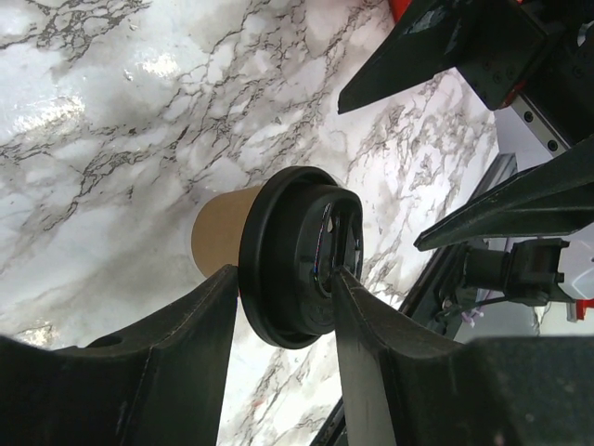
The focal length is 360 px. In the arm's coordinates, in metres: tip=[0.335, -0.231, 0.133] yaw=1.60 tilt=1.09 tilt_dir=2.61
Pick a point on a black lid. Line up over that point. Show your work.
Black lid: at (303, 223)
Going straight down, the gripper lands at: (284, 273)
Gap right in the picture ≈ 0.006 m
Gap up in the picture ≈ 0.021 m
Picture right, in the arm's axes = (cos(yaw), sin(yaw)) = (cos(1.60), sin(1.60)) = (-0.029, 1.000)
Picture up, in the arm's axes = (-sin(yaw), cos(yaw)) = (-1.000, -0.029)
Move = gap right * picture right + gap up * picture up = 0.006 * (-0.029, 1.000) + 0.021 * (-1.000, -0.029) = (-0.021, 0.005) m
Target = tip + move = (0.335, -0.231) + (-0.021, 0.005) = (0.314, -0.226) m
Distance to move = sqrt((-0.021)^2 + 0.005^2) = 0.022 m
Lined up already (within 0.02 m)? 0.022 >= 0.02, so no
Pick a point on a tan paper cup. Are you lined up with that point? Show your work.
Tan paper cup: at (219, 223)
Going straight down, the gripper lands at: (284, 273)
Gap right in the picture ≈ 0.018 m (as if seen from straight overhead; perspective puts the point's pixel left of the landing spot)
Gap up in the picture ≈ 0.019 m
Picture right, in the arm's axes = (cos(yaw), sin(yaw)) = (cos(1.60), sin(1.60)) = (-0.029, 1.000)
Picture up, in the arm's axes = (-sin(yaw), cos(yaw)) = (-1.000, -0.029)
Move = gap right * picture right + gap up * picture up = 0.018 * (-0.029, 1.000) + 0.019 * (-1.000, -0.029) = (-0.020, 0.017) m
Target = tip + move = (0.335, -0.231) + (-0.020, 0.017) = (0.315, -0.214) m
Distance to move = sqrt((-0.020)^2 + 0.017^2) = 0.026 m
Lined up (within 0.02 m)? 0.026 >= 0.02, so no
